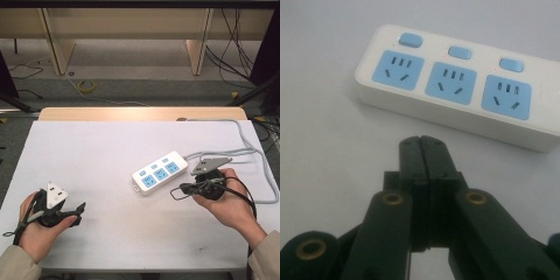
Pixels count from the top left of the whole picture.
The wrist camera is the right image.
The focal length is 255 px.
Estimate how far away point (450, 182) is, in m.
0.082
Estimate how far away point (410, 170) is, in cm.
8.8
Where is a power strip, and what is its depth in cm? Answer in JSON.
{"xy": [466, 84], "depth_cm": 19.2}
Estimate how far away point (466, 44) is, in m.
0.212
